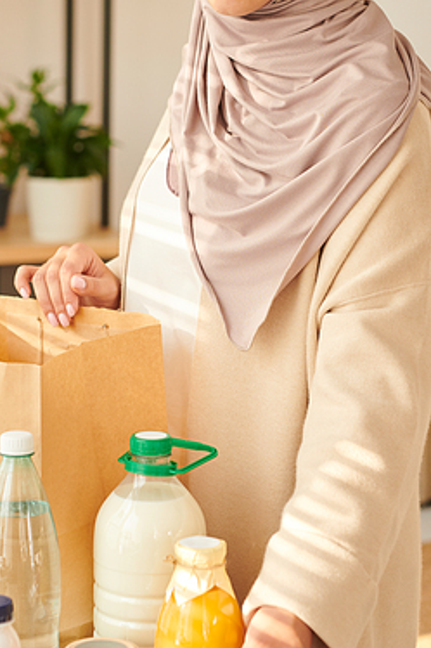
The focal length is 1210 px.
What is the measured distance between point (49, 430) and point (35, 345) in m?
0.23

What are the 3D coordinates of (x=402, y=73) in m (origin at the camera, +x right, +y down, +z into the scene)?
(0.18, -0.24, 1.14)

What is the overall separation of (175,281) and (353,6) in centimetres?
34

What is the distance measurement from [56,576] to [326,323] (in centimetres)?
32

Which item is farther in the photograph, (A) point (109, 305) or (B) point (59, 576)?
(A) point (109, 305)

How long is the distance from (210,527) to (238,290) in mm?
247

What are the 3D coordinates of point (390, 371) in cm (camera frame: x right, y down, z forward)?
(15, 4, 102)

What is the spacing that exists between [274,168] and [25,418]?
15.1 inches

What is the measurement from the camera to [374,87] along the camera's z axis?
1118mm

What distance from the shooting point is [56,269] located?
1282mm

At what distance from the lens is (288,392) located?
1151 mm

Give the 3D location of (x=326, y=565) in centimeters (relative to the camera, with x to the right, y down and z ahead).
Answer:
(9, 19, 95)

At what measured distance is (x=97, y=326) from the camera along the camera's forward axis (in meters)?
1.13

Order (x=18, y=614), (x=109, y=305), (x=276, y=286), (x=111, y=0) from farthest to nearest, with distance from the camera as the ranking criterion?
(x=111, y=0)
(x=109, y=305)
(x=276, y=286)
(x=18, y=614)

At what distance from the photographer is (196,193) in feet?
4.03

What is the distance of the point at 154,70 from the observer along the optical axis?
158 inches

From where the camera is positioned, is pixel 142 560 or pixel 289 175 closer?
pixel 142 560

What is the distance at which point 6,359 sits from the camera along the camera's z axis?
1.18 metres

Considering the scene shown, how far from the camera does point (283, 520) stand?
986 millimetres

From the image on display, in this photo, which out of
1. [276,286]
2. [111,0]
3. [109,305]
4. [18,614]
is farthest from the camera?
[111,0]

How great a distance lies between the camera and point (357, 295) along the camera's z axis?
1.05 metres

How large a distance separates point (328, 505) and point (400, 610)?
11.8 inches

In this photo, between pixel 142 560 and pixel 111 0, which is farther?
pixel 111 0
